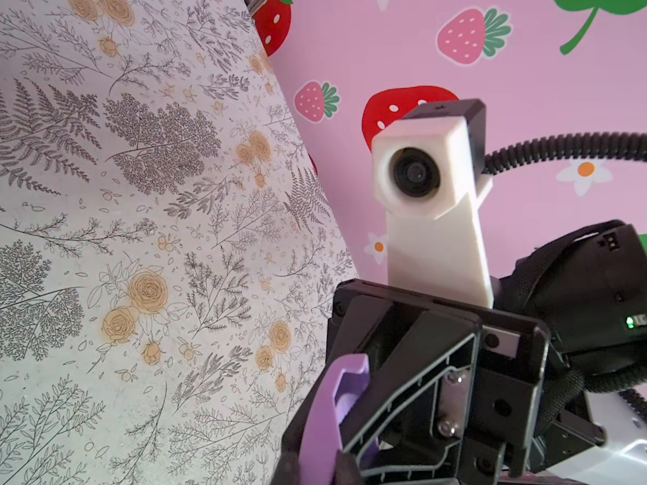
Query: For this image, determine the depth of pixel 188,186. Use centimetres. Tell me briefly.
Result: Pixel 188,186 sits 42.5cm from the camera.
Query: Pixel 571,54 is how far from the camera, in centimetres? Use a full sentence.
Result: From the look of it, pixel 571,54 is 49.9cm from the camera.
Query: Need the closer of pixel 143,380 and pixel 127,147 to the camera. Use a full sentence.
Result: Of pixel 127,147 and pixel 143,380, the one nearer the lens is pixel 143,380.
